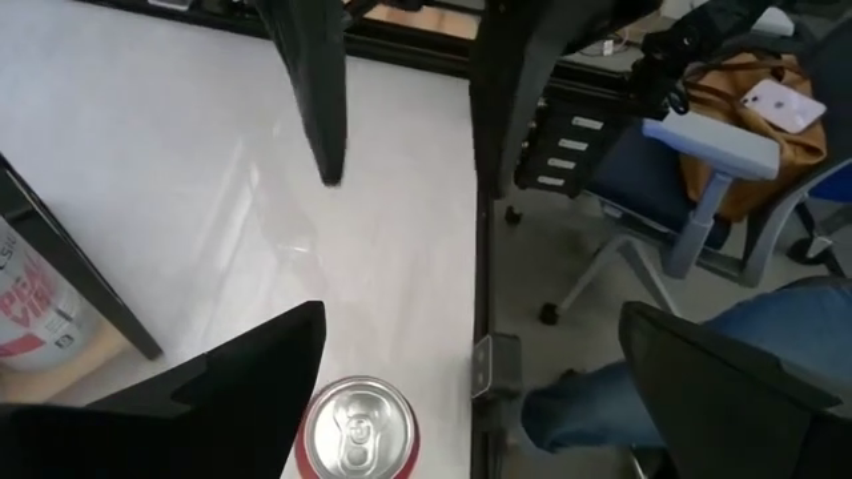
> If I wanted my jaws lined up with the can located at (360, 430), how far would I slide sideways? Report lengths in centimeters.
4.5 centimeters to the left
> How far does the can located at (360, 430) lie from the point of view of this shot? Report lengths in centimeters.
approx. 21.5 centimeters
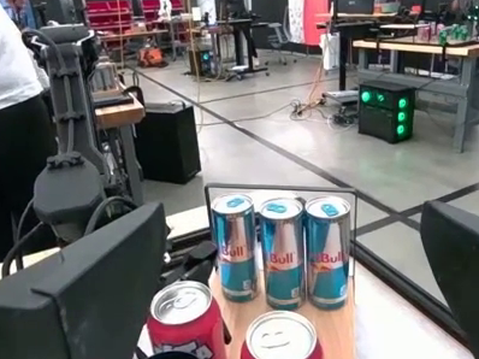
> If I wanted my jaws lined up with the red can located at (184, 323), how far would I slide sideways? Report lengths in centimeters.
7.6 centimeters to the left
> How far does the silver-topped can located at (230, 207) lie from the point of view of this shot? Report lengths in centimeters.
approx. 47.2 centimeters
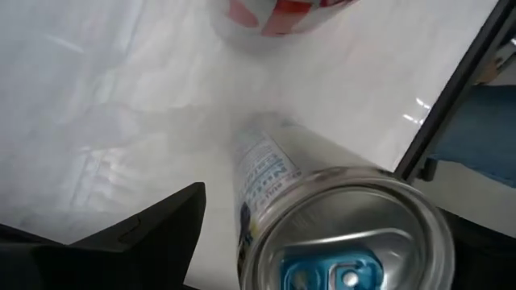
> If I wanted my jaws lined up with the blue-and-silver canned beverage located at (368, 229), how far would I slide sideways? Report lengths in centimeters.
1.7 centimeters to the right
> How far does the blue-and-silver canned beverage located at (368, 229) lie from the point of view of this shot? Report lengths in centimeters.
approx. 6.5 centimeters
